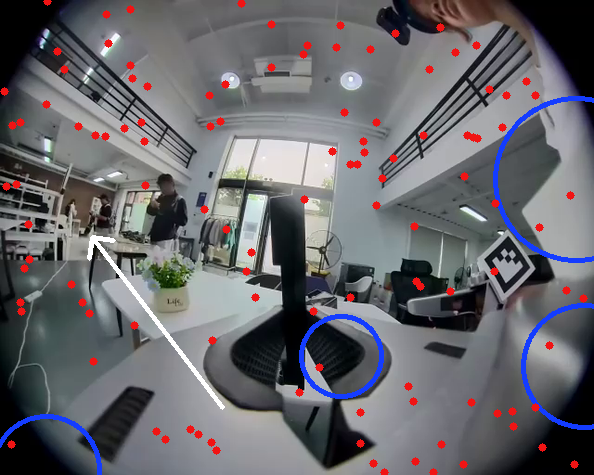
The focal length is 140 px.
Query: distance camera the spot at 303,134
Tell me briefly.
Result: Roughly 3.82 metres from the viewpoint.
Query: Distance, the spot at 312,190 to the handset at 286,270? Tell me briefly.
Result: Close to 4.03 metres.
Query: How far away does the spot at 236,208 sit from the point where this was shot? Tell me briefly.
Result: I'd say 3.87 metres.
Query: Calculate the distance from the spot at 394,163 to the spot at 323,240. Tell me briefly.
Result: The distance is about 2.80 metres.
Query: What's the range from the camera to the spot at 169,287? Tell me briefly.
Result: It's about 0.32 metres away.
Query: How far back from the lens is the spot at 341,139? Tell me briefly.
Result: 3.71 metres from the camera.
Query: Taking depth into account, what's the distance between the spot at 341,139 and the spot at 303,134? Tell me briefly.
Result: Straight line: 1.17 metres.
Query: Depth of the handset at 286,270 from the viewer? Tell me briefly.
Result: About 0.10 metres from the camera.
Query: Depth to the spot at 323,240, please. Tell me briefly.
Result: Approximately 2.98 metres.
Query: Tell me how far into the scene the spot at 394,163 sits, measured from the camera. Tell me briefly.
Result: 2.91 metres.
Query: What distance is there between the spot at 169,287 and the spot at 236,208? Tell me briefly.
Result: Approximately 3.91 metres.
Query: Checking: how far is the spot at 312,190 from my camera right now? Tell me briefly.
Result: Roughly 3.85 metres.
